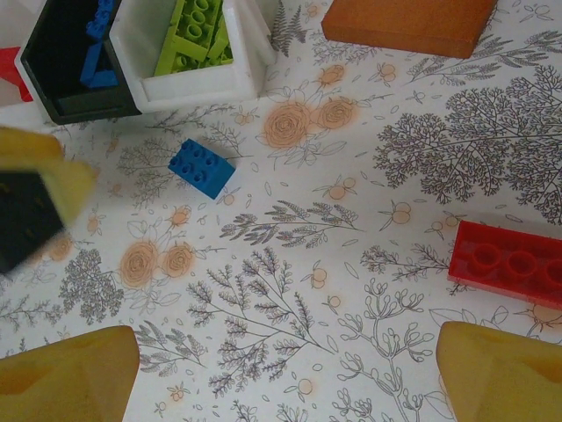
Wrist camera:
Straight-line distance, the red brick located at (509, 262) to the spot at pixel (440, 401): 83 mm.
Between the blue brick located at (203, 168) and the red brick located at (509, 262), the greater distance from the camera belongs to the blue brick.
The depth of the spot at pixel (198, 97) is 291 mm.
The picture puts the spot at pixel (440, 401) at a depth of 184 mm.
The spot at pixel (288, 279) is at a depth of 240 mm.
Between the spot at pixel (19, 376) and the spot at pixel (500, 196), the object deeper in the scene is the spot at pixel (500, 196).
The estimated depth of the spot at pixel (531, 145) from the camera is 210 mm.
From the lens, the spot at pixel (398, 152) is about 241 mm away.
